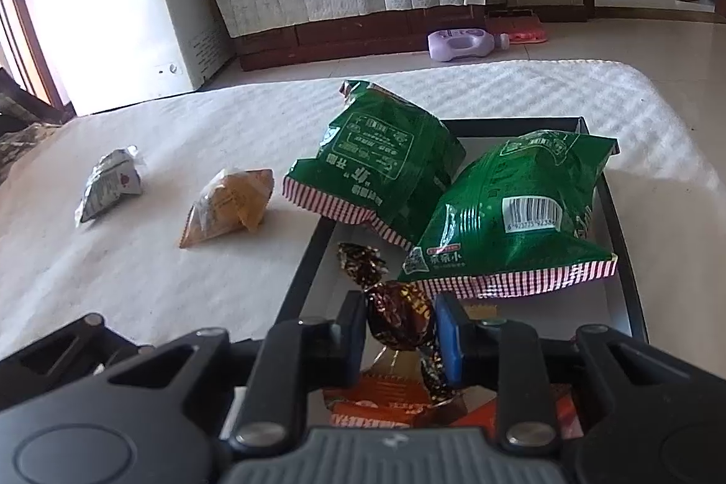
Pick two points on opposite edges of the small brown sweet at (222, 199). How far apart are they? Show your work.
Real size ≈ 4.4 cm
Edge pixels: (216, 174), (231, 231)
Size in the image = √((231 − 216)² + (231 − 174)²) = 59 px
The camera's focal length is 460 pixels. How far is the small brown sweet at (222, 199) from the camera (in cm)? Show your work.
Depth = focal length × real size / size in the image = 460 × 4.4 / 59 = 34.3 cm
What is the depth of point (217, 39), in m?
2.05
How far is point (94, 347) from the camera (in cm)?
13.5
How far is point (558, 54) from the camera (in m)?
1.76
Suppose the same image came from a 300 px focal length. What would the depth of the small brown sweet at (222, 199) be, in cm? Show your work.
Depth = focal length × real size / size in the image = 300 × 4.4 / 59 = 22.4 cm
